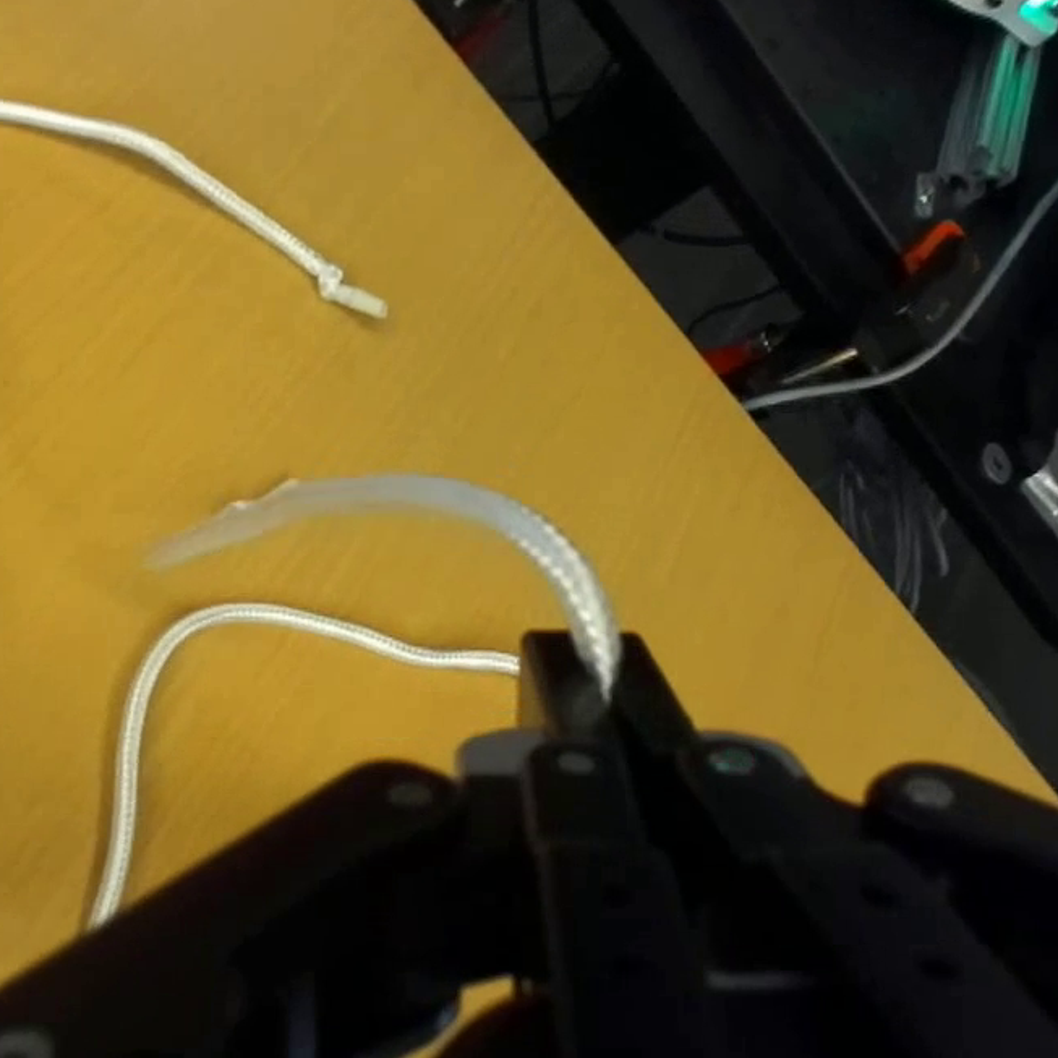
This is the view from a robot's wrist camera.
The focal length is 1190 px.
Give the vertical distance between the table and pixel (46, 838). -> Approx. 0.0 centimetres.
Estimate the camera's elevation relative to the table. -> Approx. 33.3 centimetres.
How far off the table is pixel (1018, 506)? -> Approx. 2.6 centimetres.
